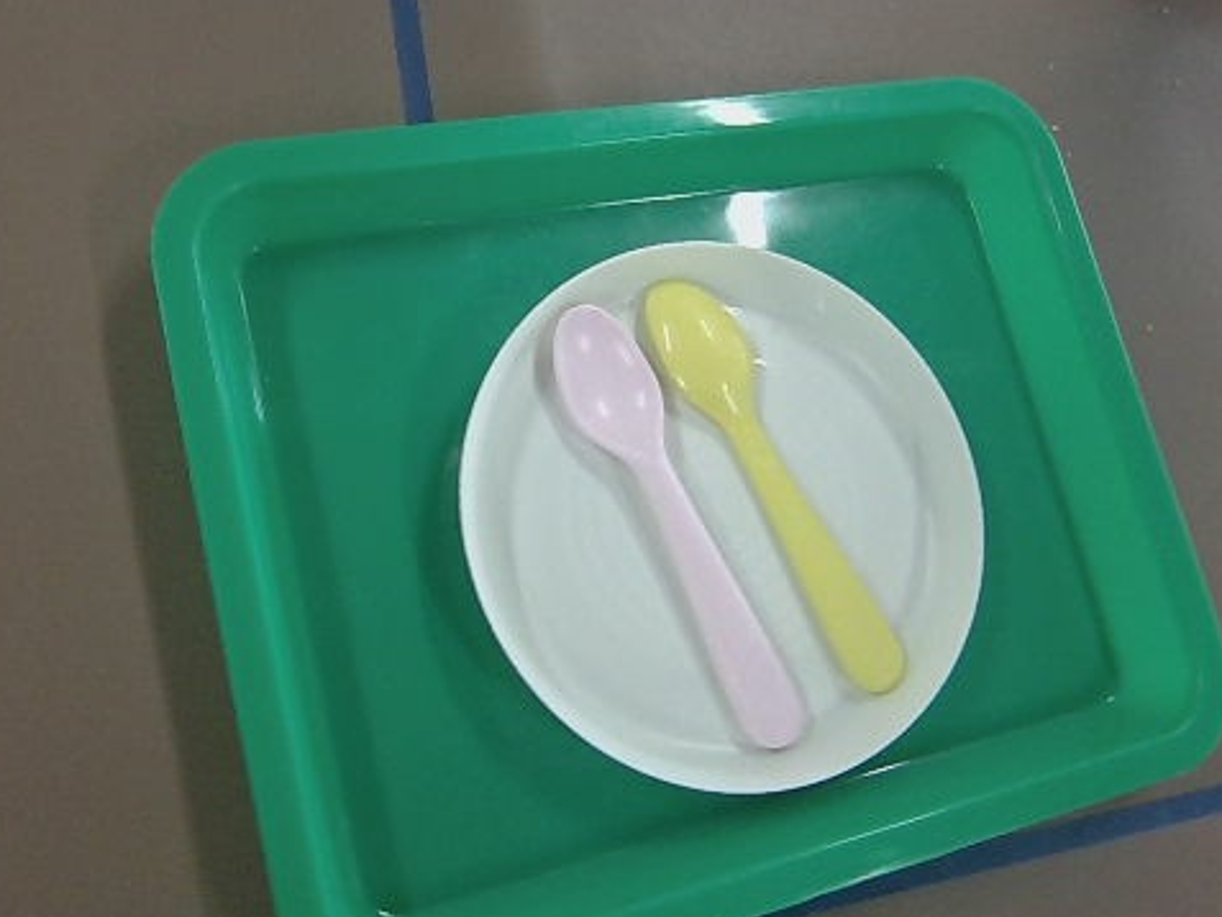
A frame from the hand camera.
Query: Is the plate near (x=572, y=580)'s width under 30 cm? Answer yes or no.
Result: yes
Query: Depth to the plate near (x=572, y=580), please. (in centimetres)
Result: approx. 38.6 cm
